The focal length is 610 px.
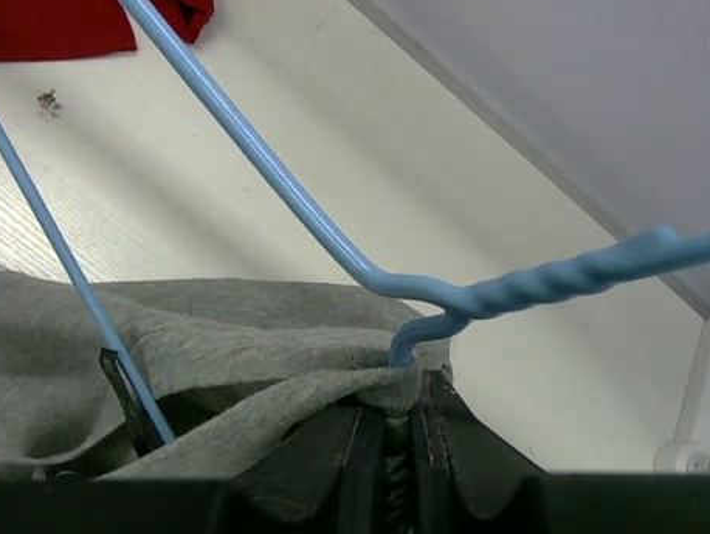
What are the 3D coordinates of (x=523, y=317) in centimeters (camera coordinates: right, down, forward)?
(14.6, 4.4, 52.0)

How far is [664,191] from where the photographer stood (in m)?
0.561

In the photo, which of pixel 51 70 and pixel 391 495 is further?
pixel 51 70

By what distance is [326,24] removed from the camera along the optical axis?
543 millimetres

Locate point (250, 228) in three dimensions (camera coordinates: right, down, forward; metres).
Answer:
(-0.075, -0.027, 0.453)

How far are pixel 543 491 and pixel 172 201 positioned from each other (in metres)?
0.433

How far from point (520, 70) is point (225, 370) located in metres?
0.485

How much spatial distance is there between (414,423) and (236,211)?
0.368 m

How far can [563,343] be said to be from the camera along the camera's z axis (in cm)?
52.6

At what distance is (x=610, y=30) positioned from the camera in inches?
18.97

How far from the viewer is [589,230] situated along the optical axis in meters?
0.584

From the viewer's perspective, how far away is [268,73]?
50.3cm

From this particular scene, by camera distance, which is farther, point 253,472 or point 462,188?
point 462,188

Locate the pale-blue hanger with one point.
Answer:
(527, 287)

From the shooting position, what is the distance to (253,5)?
0.520 metres

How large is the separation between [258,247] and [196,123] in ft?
0.343

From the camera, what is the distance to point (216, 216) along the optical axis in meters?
0.447

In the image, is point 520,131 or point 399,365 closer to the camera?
point 399,365
